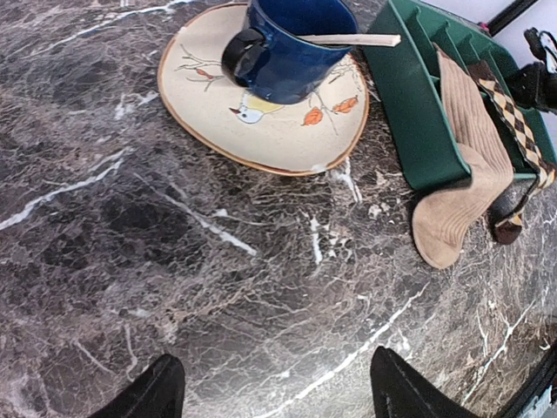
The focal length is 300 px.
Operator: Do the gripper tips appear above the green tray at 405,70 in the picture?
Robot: no
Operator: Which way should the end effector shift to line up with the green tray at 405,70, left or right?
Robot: right
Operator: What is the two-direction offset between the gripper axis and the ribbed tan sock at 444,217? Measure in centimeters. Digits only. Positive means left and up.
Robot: [-17.1, -2.8]
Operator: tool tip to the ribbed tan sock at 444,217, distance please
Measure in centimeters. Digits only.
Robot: 24.9
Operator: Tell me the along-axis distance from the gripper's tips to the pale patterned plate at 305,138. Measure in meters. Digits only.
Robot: 0.199
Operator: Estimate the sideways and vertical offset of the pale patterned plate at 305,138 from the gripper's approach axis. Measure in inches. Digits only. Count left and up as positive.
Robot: [-1.0, 1.6]
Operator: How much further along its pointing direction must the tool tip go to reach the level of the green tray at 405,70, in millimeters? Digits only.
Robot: 238
